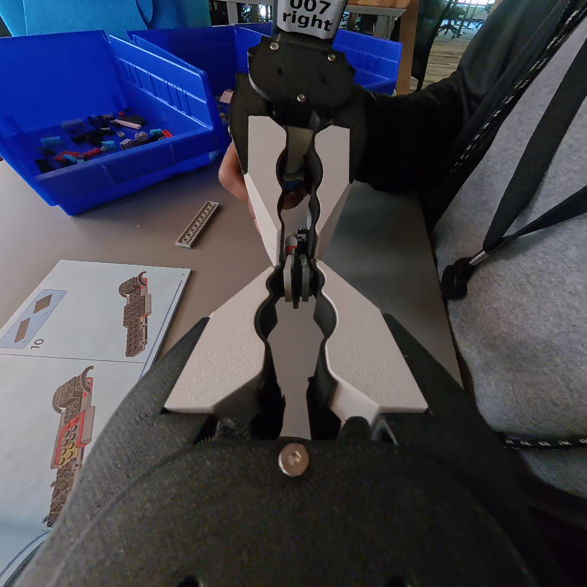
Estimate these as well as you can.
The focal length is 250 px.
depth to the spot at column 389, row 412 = 6.3 centimeters
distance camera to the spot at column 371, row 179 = 33.0 centimeters
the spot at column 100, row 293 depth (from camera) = 22.1 centimeters
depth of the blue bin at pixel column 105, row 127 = 40.4 centimeters
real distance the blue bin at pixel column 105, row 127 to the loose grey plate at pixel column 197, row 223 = 30.4 centimeters
